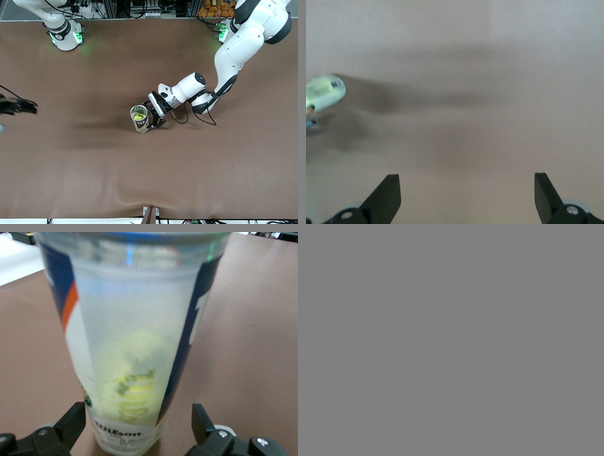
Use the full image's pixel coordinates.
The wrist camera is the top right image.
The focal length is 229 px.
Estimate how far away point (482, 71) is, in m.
0.503
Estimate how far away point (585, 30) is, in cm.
45.3
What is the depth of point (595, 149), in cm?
51.6
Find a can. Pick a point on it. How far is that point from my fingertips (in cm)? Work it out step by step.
Where the fingertips would meet: pixel (467, 177), depth ≈ 16.4 cm
Can: pixel (316, 96), depth ≈ 46.4 cm
Forward = object depth − fingertip depth = 46.4 − 16.4 = 30.0 cm
Right of the fingertips ≈ -33.0 cm
Down from the fingertips ≈ -5.5 cm
Distance = √(forward² + right² + down²) = √(30.0² + (-33.0)² + (-5.5)²) = 44.9 cm
